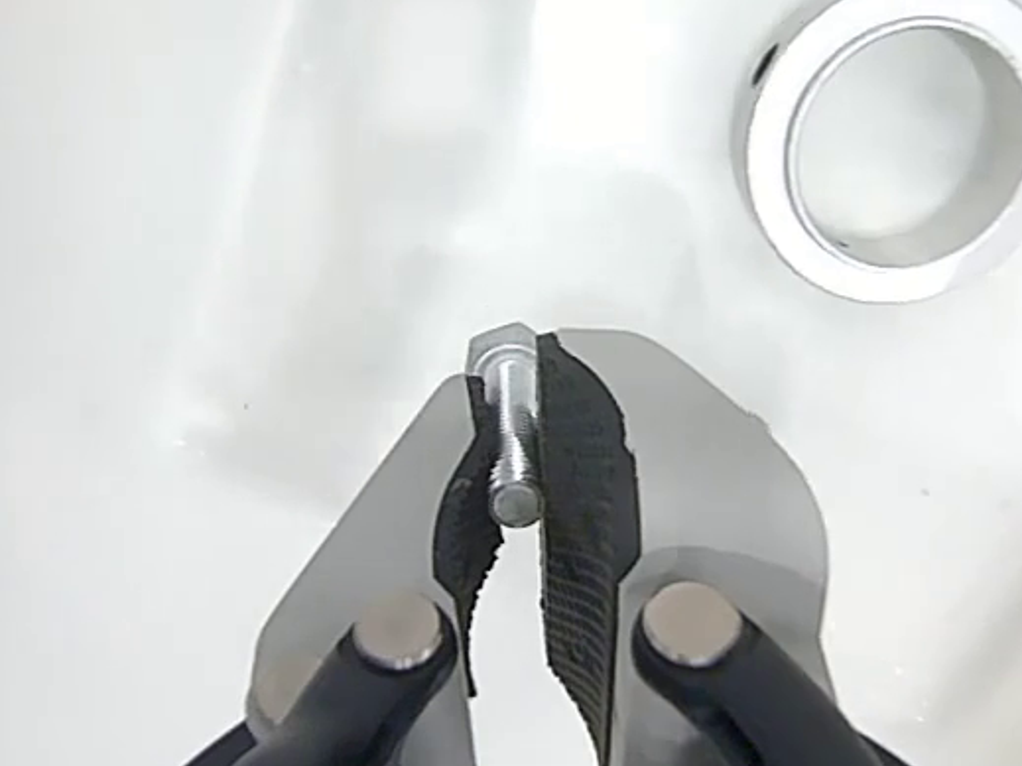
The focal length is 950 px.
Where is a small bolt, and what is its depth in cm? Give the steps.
Pixel: (501, 357)
Endpoints: (502, 327), (508, 528)
Span in pixels = √((508 - 502)² + (528 - 327)²) = 201 px
Physical span ≈ 2.8 cm
Distance = focal length × physical span / span in pixels = 950 × 2.8 / 201 = 13.2 cm
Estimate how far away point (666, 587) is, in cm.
9.3
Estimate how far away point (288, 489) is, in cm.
18.1
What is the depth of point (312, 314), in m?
0.166
